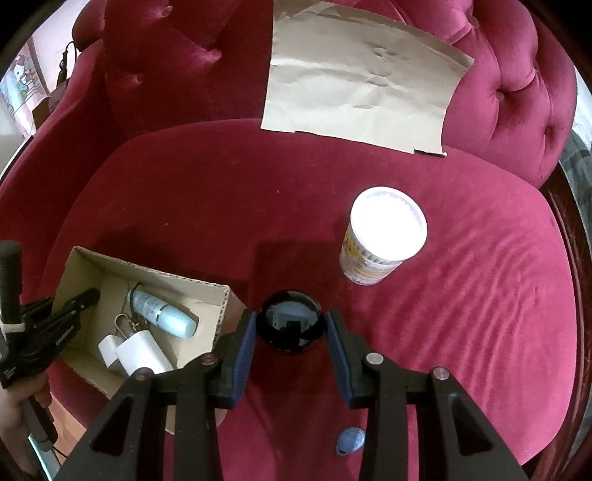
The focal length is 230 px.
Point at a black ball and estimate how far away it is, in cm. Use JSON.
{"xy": [291, 321], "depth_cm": 11.0}
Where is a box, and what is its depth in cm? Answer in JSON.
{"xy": [115, 281], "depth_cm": 21.6}
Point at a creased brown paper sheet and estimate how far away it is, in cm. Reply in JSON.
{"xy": [352, 74], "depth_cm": 25.8}
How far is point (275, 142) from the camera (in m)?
0.307
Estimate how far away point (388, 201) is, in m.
0.160
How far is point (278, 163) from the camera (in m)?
0.286
